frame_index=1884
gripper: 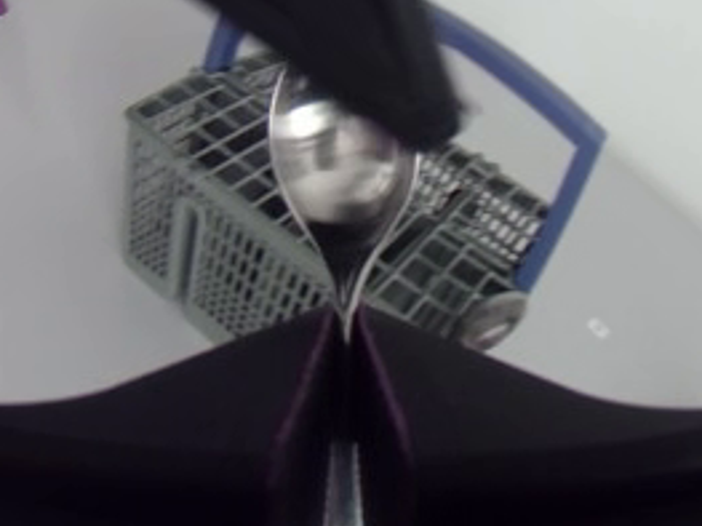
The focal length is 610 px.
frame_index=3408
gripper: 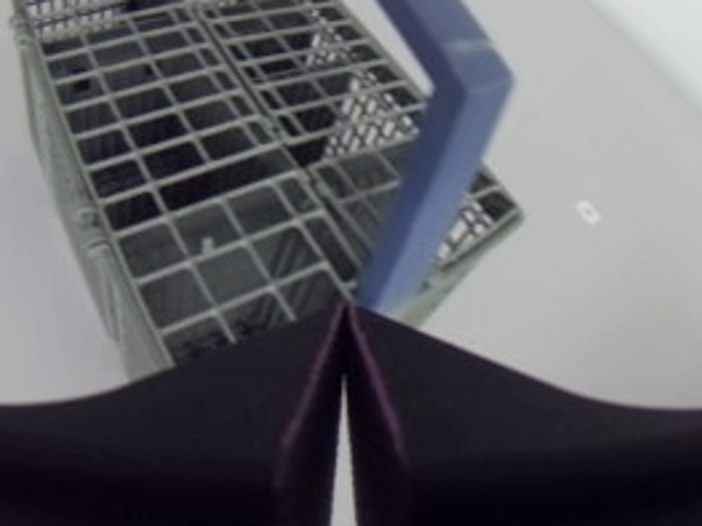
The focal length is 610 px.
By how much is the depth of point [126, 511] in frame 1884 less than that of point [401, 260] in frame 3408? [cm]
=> 12.4
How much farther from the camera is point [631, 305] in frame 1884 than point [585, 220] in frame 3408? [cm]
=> 8.6
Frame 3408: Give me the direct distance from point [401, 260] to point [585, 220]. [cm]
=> 29.5
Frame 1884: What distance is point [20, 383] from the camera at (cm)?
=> 30.4
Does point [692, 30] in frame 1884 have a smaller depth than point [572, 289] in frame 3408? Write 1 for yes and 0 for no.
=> 0
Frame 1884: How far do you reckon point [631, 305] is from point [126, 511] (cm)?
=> 53.2
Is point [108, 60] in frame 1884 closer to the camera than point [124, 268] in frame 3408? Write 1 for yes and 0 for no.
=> 0
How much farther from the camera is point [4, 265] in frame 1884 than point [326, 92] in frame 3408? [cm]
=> 9.9
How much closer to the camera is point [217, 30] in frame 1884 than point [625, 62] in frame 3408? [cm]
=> 24.6
